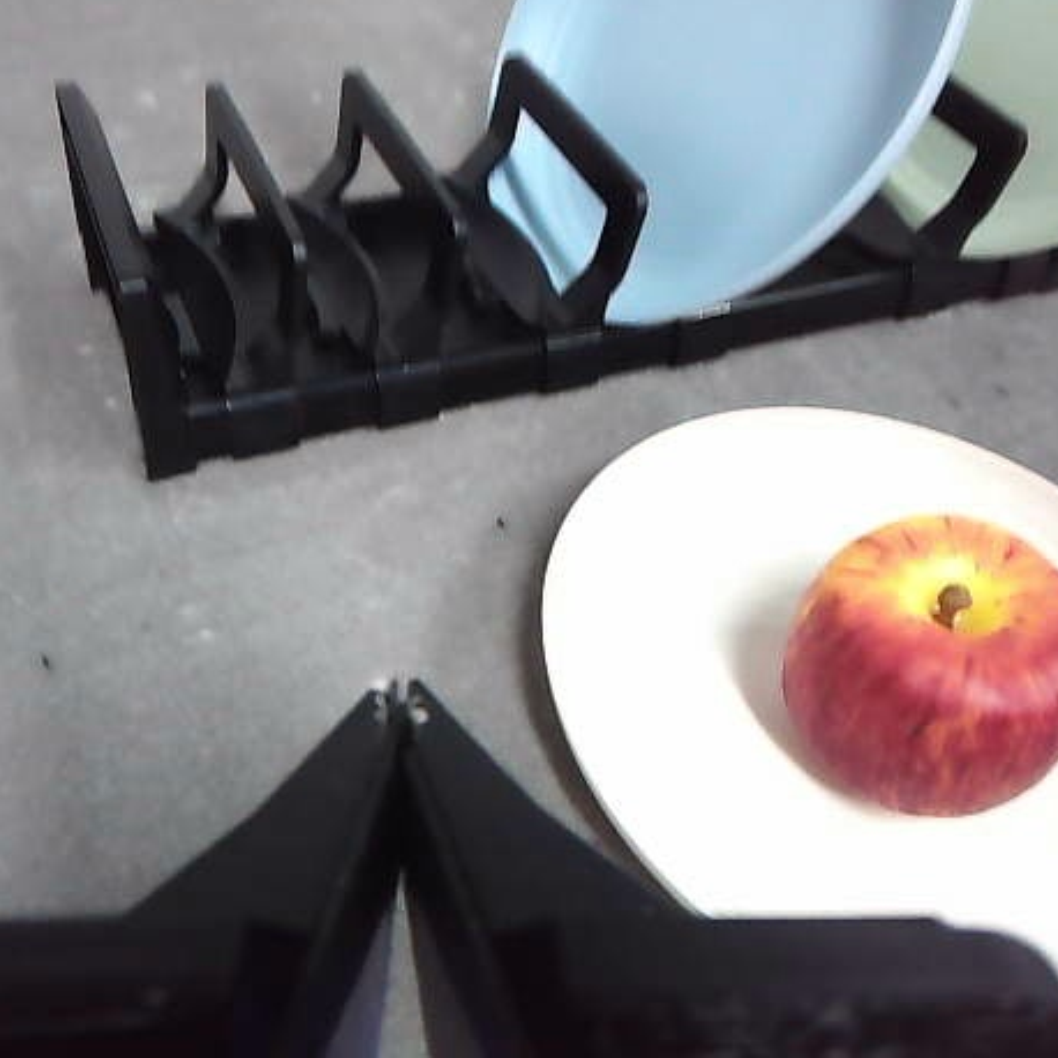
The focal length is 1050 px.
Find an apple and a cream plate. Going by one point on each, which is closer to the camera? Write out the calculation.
Apple: at (943, 668), depth ≈ 24.2 cm
Cream plate: at (726, 645), depth ≈ 30.8 cm
Compare the depths: 24.2 < 30.8
Closer to the camera: apple
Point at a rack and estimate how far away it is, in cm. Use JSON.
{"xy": [405, 296], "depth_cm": 39.0}
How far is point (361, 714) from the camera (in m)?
0.117
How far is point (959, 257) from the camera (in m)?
0.427
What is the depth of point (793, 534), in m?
0.338
